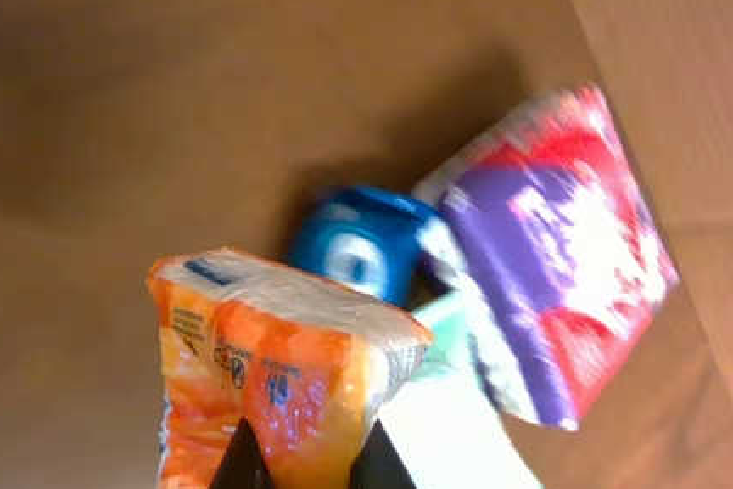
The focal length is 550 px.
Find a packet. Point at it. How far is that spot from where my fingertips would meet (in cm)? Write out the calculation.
Where the fingertips would meet: at (295, 459), depth ≈ 9.5 cm
Packet: at (560, 253), depth ≈ 25.9 cm
Forward = object depth - fingertip depth = 25.9 - 9.5 = 16.4 cm
Right of the fingertips ≈ 12.5 cm
Down from the fingertips ≈ -3.7 cm
Straight-line distance = sqrt(forward^2 + right^2 + down^2) = sqrt(16.4^2 + 12.5^2 + (-3.7)^2) = 20.9 cm
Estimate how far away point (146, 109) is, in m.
0.228
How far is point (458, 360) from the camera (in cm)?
26.8
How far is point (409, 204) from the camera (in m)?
0.248
